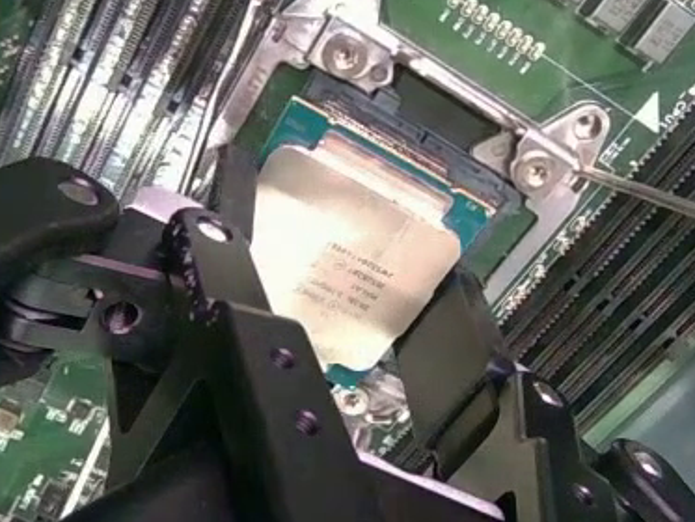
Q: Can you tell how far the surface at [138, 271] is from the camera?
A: 105 millimetres
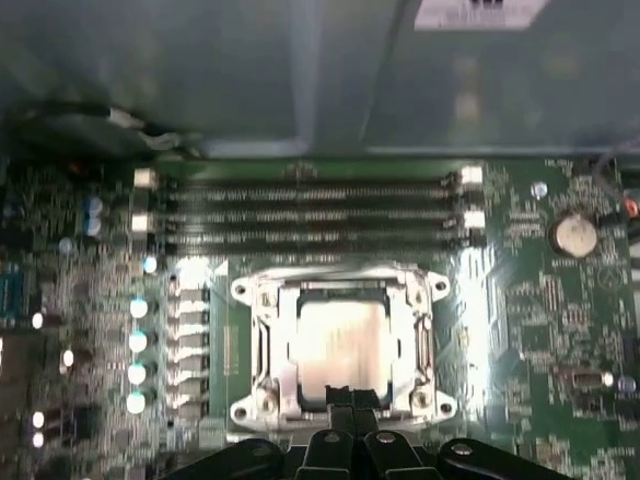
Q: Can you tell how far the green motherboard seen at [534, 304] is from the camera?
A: 208 millimetres
